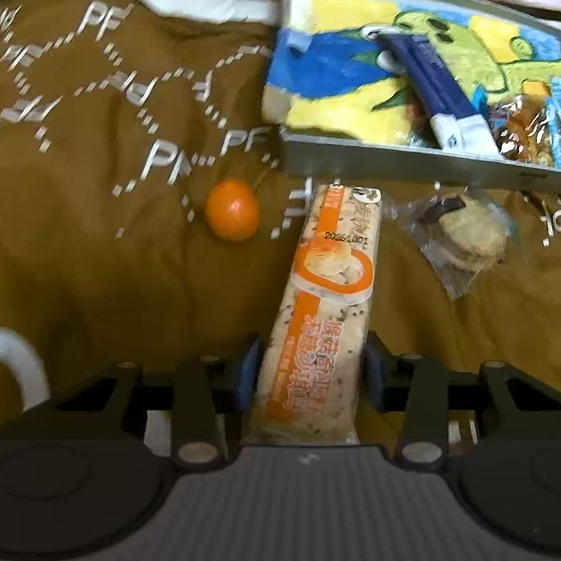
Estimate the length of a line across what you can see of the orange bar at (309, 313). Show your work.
Physical span ≈ 3.3 cm
Opposite edges: (278, 310), (369, 320)
Span in the image = √((369 − 278)² + (320 − 310)²) = 92 px
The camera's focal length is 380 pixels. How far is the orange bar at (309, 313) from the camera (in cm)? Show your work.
Depth = focal length × physical span / span in the image = 380 × 3.3 / 92 = 13.6 cm
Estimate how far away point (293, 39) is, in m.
0.270
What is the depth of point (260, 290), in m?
0.190
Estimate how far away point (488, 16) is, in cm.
35.5
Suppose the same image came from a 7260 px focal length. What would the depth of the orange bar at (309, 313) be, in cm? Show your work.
Depth = focal length × physical span / span in the image = 7260 × 3.3 / 92 = 260.4 cm
